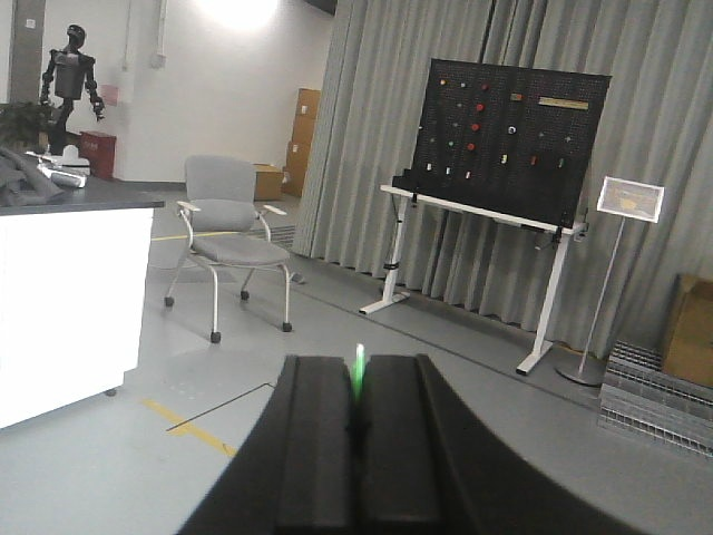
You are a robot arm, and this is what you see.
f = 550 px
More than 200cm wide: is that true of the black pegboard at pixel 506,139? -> No.
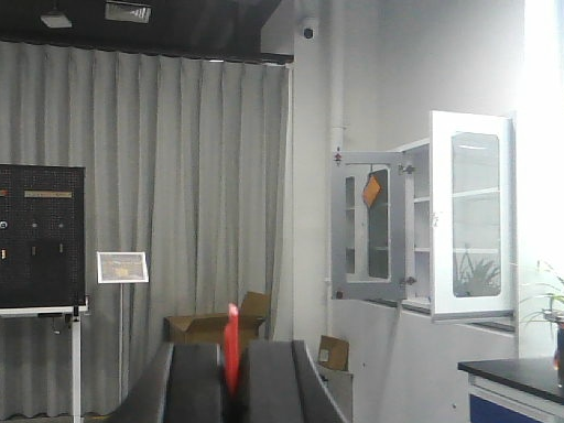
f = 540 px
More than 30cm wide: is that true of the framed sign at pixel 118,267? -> No.
